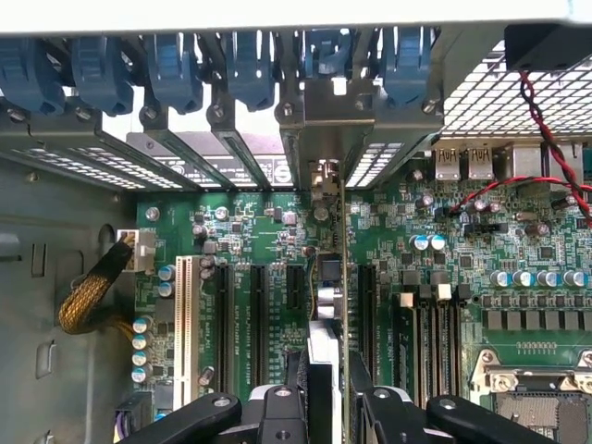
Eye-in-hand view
Which is the more distant of the spot at pixel 23,301 and the spot at pixel 583,130? Answer: spot at pixel 583,130
Can you tell how far the spot at pixel 147,178 is from the camera, in m? Just the number. Answer: 0.18
Estimate the distance from the camera to the spot at pixel 114,158. In m, please. Just the number. Answer: 0.14
Estimate the distance from the camera to the spot at pixel 17,408. In m, please. Just the number. Answer: 0.14
Give me the direct distance from the spot at pixel 147,178 to the spot at pixel 124,191. In m, please. Just the number. Answer: 0.04
Say the depth of the spot at pixel 434,339. In m, please. Just the number. Answer: 0.20
In the actual world, the spot at pixel 583,130 is how far from the spot at pixel 114,158, in m? Just the number. Answer: 0.21
